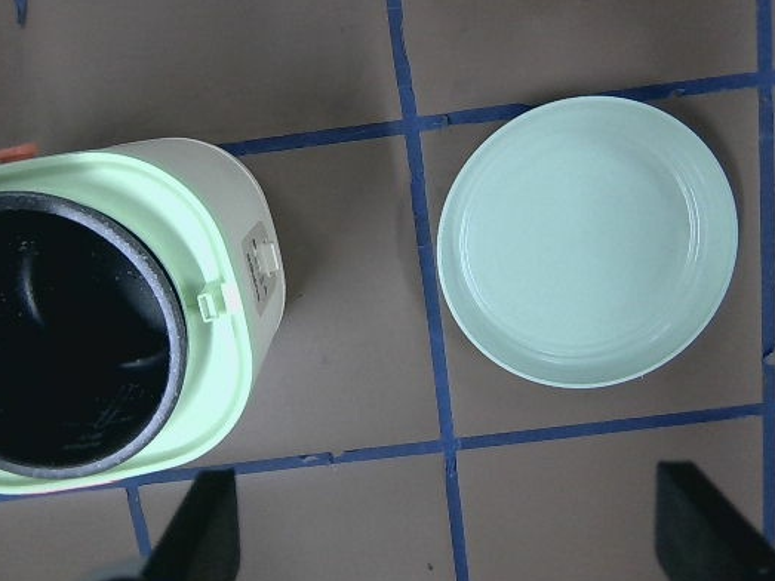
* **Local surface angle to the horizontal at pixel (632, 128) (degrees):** 19 degrees
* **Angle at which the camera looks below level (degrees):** 73 degrees
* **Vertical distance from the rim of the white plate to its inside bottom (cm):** 1.3 cm
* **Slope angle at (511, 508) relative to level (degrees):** 0 degrees
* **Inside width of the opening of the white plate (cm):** 18.7 cm
